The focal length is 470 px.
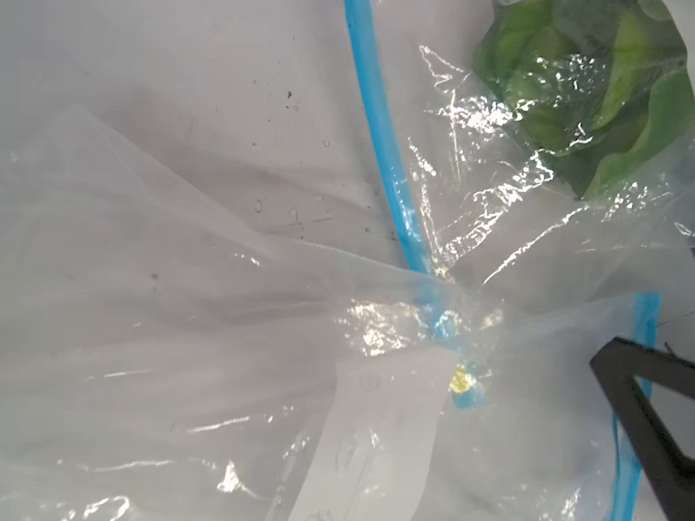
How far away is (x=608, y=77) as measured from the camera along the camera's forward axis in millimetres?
255

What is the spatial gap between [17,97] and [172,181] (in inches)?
2.80

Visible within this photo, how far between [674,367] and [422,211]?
13.4cm

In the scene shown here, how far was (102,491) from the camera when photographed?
0.18 metres

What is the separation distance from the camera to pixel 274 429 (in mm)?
212

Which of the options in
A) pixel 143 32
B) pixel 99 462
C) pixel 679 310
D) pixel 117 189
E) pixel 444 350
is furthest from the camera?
pixel 679 310

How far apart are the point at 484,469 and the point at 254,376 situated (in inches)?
5.32

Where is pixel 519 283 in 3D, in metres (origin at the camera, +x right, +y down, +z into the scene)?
(0.099, 0.014, 0.290)

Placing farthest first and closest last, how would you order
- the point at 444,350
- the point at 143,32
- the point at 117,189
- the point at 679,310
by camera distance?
1. the point at 679,310
2. the point at 444,350
3. the point at 143,32
4. the point at 117,189

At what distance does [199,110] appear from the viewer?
229mm

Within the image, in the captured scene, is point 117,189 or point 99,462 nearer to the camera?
point 99,462

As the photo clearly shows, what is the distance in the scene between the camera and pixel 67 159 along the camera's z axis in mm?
199

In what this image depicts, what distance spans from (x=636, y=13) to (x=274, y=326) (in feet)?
0.71

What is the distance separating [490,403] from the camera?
0.27 metres

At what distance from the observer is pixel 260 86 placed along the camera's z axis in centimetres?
24.6

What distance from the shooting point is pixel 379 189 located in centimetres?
26.3

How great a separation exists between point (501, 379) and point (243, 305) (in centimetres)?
15.0

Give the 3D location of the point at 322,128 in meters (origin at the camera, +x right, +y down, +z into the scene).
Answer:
(-0.015, -0.064, 0.256)

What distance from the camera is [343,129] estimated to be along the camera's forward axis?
10.29 inches

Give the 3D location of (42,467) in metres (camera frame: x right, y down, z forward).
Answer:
(-0.120, 0.076, 0.170)

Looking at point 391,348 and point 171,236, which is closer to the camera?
point 171,236

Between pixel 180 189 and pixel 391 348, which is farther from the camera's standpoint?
pixel 391 348

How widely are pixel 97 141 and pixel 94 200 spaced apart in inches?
1.01
